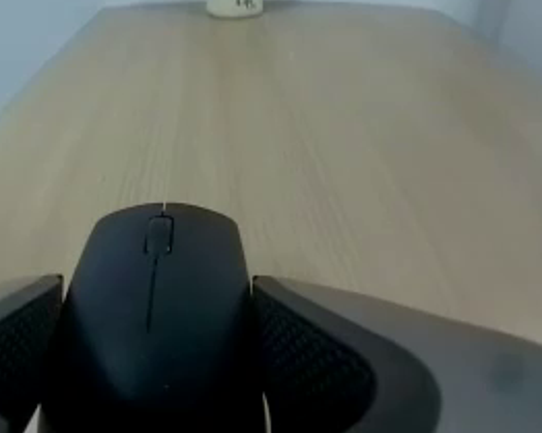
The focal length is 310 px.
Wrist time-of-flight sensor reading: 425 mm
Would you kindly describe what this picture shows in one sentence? A black computer mouse sits between the dark, textured fingers of a gripper above a light wood-grain table, with a pale object partly visible at the far edge.
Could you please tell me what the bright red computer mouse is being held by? The computer mouse is actually black rather than red, and it is between the gripper's dark fingers.
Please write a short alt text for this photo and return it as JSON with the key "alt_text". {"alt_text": "A black computer mouse between dark gripper fingers, with a light wooden table beyond."}
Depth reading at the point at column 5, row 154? 9.6 inches
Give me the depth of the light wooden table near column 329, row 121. 13.8 inches
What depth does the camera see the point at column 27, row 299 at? 3.2 inches
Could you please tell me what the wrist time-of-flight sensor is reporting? The wrist time-of-flight sensor is reporting 425 mm.
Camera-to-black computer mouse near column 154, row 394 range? 3.4 inches
